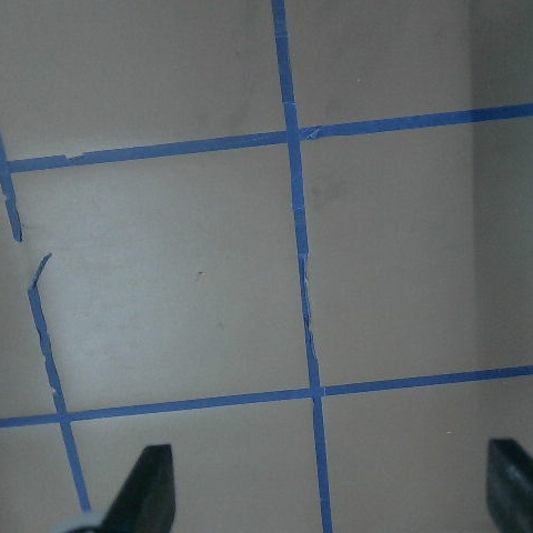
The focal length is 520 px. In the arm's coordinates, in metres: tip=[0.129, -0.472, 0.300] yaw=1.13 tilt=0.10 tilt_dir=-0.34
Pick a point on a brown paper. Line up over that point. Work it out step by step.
Brown paper: at (298, 279)
Where the gripper would land: (299, 259)
Gap right in the image ≈ -0.001 m
Gap up in the image ≈ -0.018 m
Image right, in the arm's axes = (cos(yaw), sin(yaw)) = (cos(1.13), sin(1.13)) = (0.427, 0.904)
Image up, in the arm's axes = (-sin(yaw), cos(yaw)) = (-0.904, 0.427)
Move = gap right · image right + gap up · image up = -0.001 · (0.427, 0.904) + (-0.018) · (-0.904, 0.427) = (0.016, -0.009) m
Goal = tip + move = (0.129, -0.472) + (0.016, -0.009) = (0.145, -0.481) m
Distance to move = √(0.016² + (-0.009)²) = 0.018 m
Already lined up (within 0.02 m)? 0.018 < 0.02, so yes
